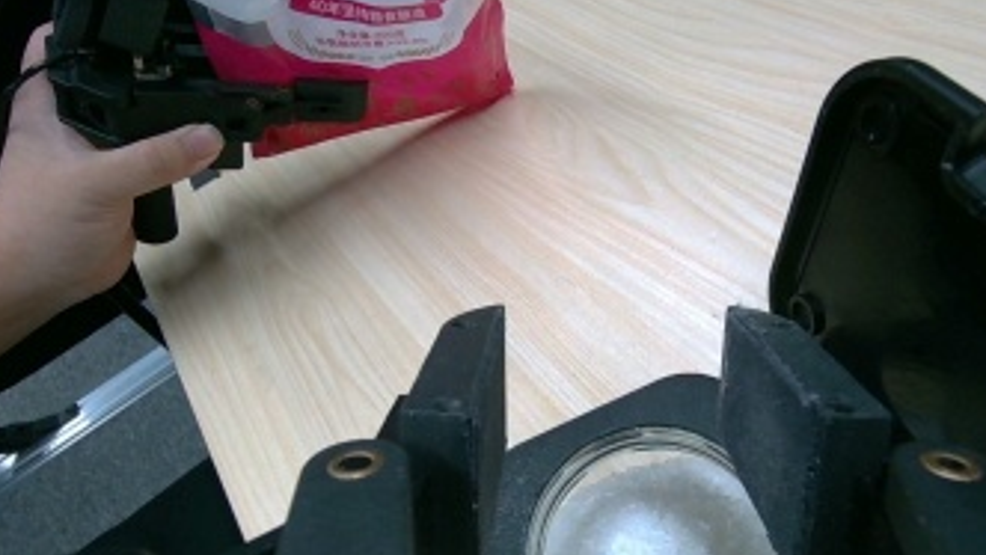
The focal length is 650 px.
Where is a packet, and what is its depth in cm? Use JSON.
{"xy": [393, 25], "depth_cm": 31.2}
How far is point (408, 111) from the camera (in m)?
0.372
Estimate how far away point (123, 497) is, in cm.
112.8
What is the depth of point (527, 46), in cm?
44.1
